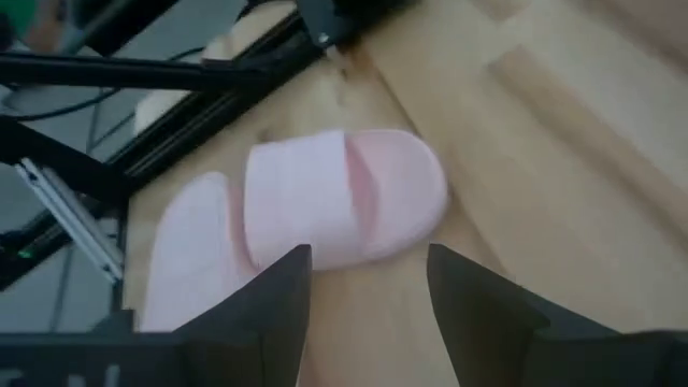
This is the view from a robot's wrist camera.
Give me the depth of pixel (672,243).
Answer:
16.7 centimetres
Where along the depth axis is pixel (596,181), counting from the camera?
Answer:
19.3 centimetres
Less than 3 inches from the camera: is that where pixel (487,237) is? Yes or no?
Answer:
no
